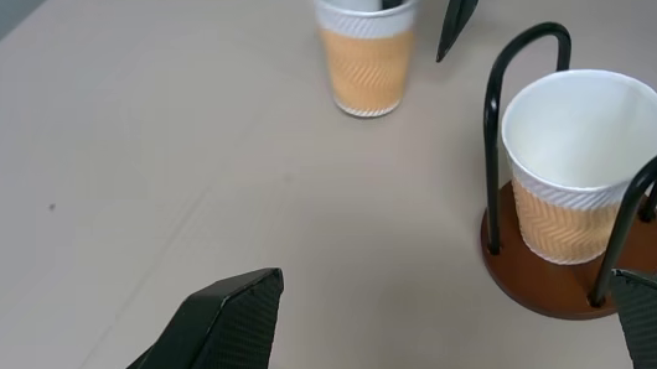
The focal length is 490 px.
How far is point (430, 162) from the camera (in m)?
0.350
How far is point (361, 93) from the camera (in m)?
0.354
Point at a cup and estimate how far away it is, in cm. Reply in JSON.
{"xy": [370, 39], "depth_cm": 32.0}
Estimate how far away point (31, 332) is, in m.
0.347
